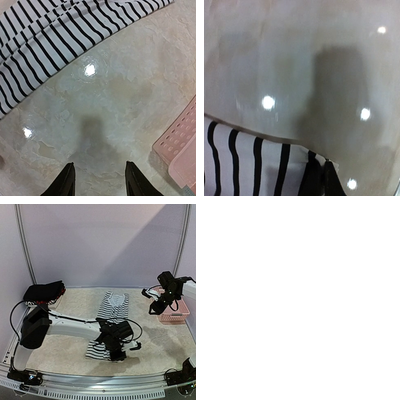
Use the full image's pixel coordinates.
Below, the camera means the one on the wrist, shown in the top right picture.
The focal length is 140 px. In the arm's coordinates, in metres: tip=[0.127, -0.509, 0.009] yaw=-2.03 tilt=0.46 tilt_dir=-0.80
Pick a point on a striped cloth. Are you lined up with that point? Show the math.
Striped cloth: at (245, 163)
Where the gripper would land: (322, 167)
Error right in the image ≈ -0.059 m
Error up in the image ≈ 0.001 m
Image right, in the arm's axes = (cos(yaw), sin(yaw)) = (cos(-2.03), sin(-2.03)) = (-0.443, -0.896)
Image up, in the arm's axes = (-sin(yaw), cos(yaw)) = (0.896, -0.443)
Move = error right × image right + error up × image up = -0.059 × (-0.443, -0.896) + 0.001 × (0.896, -0.443) = (0.027, 0.052) m
Goal = tip + move = (0.127, -0.509) + (0.027, 0.052) = (0.154, -0.457) m
Distance to move = √(0.027² + 0.052²) = 0.059 m
Lined up (within 0.02 m)? 0.059 ≥ 0.02, so no
